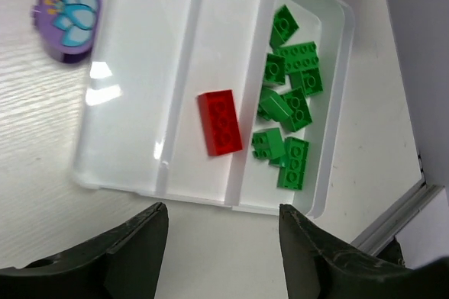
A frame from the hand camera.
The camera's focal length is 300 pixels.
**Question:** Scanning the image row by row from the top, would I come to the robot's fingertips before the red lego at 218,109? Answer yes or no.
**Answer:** No.

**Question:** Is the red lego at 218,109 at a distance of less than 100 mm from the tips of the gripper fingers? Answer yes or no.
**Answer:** No.

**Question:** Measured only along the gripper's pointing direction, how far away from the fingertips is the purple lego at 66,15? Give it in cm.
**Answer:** 15

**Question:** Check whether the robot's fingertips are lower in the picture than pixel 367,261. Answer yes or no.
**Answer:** No.

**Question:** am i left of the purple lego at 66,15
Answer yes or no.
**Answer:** No.

